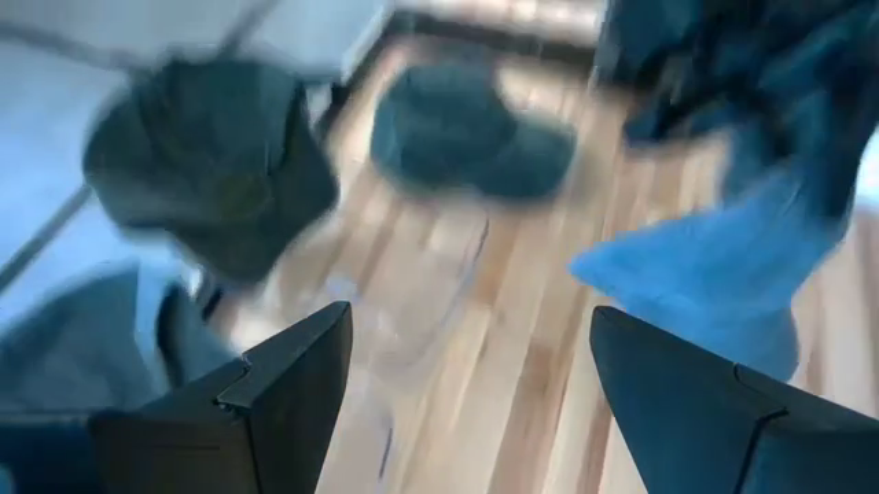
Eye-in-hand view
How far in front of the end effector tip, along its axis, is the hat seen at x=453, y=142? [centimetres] 40.1 cm
